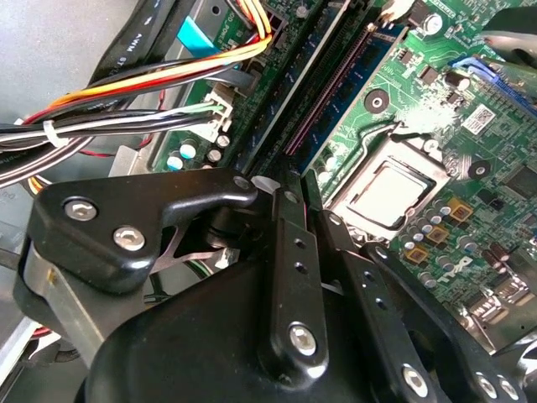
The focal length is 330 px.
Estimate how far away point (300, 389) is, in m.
0.06
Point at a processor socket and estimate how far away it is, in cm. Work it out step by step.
Pixel: (399, 178)
Endpoints: (353, 226), (425, 152)
Size in pixels = √((425 - 353)² + (226 - 152)²) = 103 px
Real size ≈ 5.6 cm
Distance = focal length · real size / size in pixels = 330 · 5.6 / 103 = 17.9 cm
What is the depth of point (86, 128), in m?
0.11
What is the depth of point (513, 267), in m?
0.22
